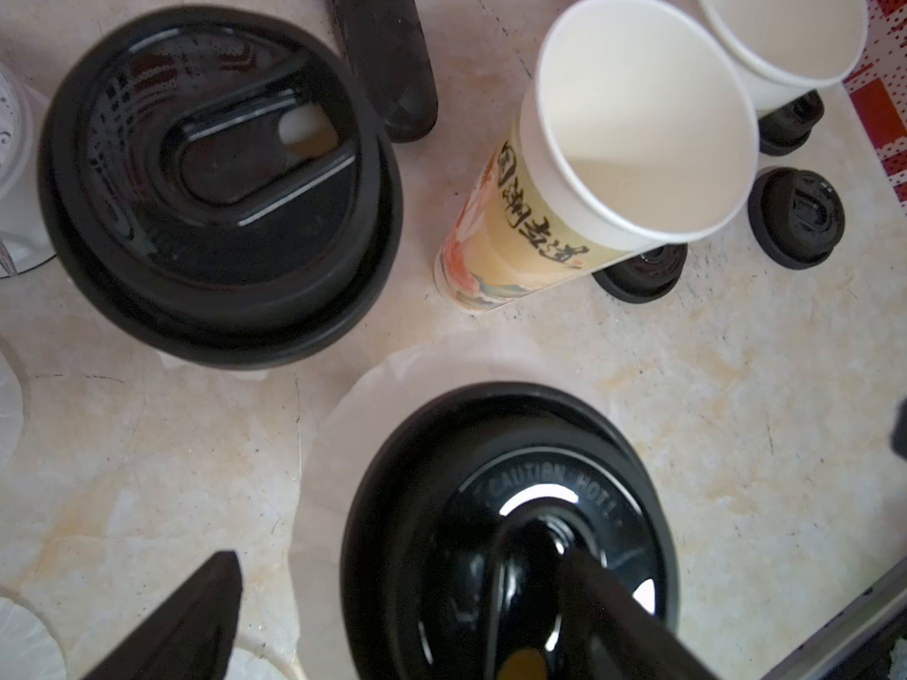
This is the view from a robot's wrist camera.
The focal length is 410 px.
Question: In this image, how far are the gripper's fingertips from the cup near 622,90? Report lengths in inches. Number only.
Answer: 7.4

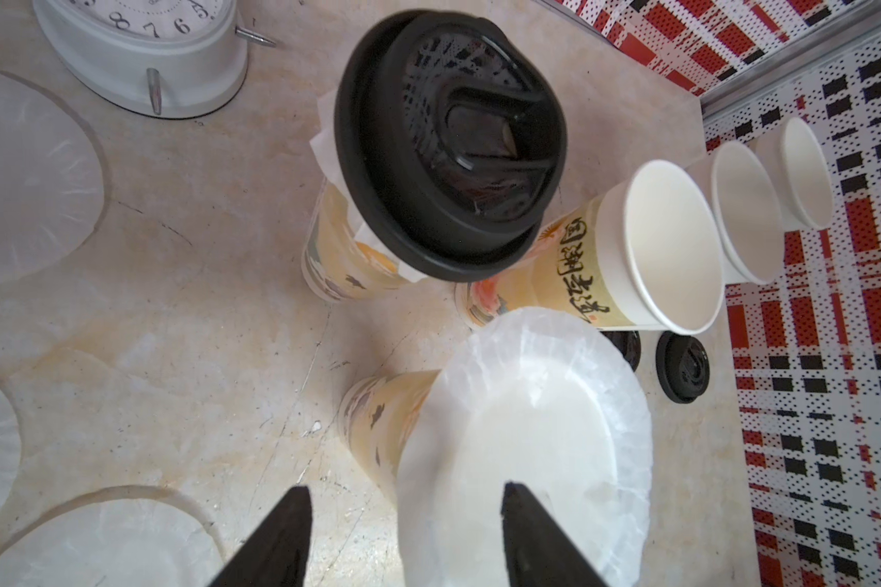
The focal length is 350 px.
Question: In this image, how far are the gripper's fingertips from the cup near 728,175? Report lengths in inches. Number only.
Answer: 11.4

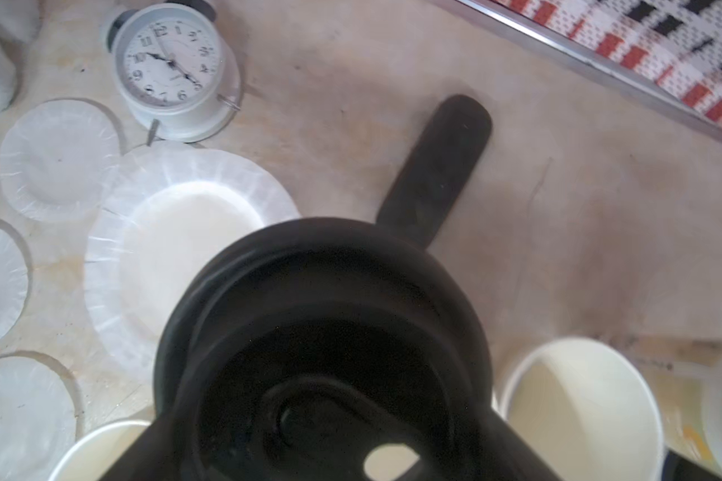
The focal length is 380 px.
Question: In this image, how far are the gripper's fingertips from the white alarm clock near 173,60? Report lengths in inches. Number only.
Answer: 13.9

